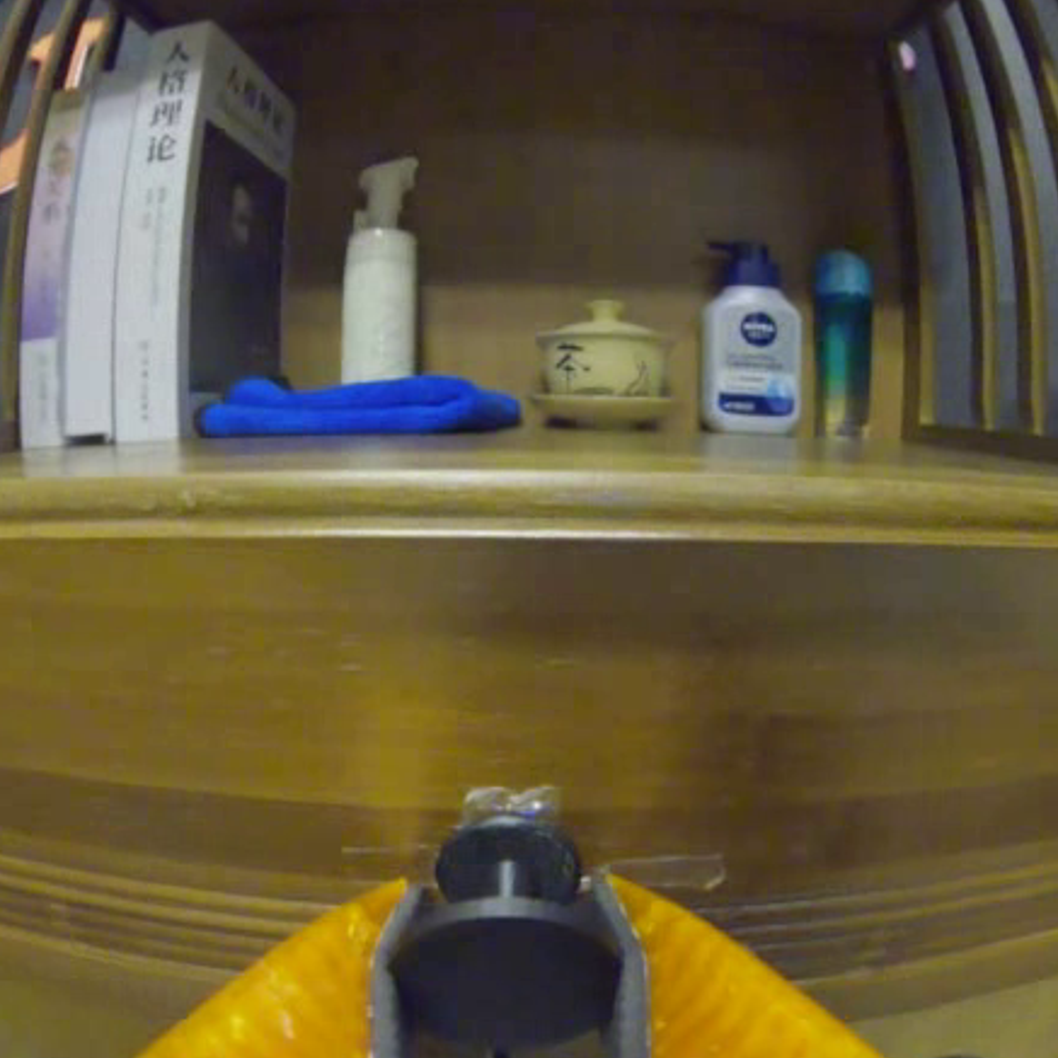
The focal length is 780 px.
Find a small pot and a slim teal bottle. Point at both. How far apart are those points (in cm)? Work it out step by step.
Small pot: pixel (599, 359), depth: about 40.7 cm
Slim teal bottle: pixel (846, 279), depth: about 43.3 cm
Difference across the image: about 18.7 cm
Depth difference = 43.3 - 40.7 = 2.6 cm
Straight-line distance = sqrt(difference across the image^2 + depth difference^2) = sqrt(18.7^2 + 2.6^2) = 18.9 cm
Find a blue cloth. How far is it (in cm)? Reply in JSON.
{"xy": [383, 407], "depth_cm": 34.8}
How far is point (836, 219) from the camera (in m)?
0.445
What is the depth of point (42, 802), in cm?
15.2
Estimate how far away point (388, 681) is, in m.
0.147
